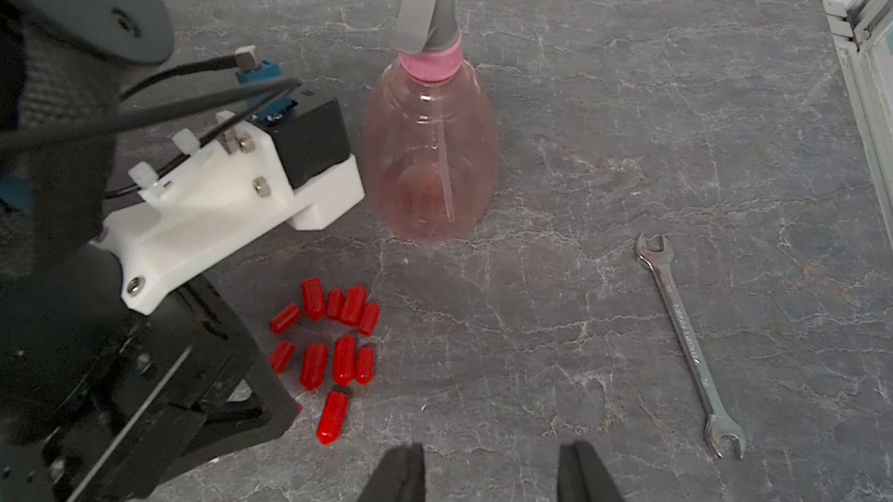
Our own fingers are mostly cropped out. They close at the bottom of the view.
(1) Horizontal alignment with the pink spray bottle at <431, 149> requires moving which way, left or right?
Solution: left
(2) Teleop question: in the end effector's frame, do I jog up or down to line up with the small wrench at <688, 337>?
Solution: down
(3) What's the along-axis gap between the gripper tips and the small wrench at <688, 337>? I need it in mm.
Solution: 191 mm
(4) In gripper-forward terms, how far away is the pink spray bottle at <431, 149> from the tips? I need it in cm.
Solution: 19.7 cm
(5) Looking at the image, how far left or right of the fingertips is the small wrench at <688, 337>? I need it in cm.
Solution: right: 12.4 cm
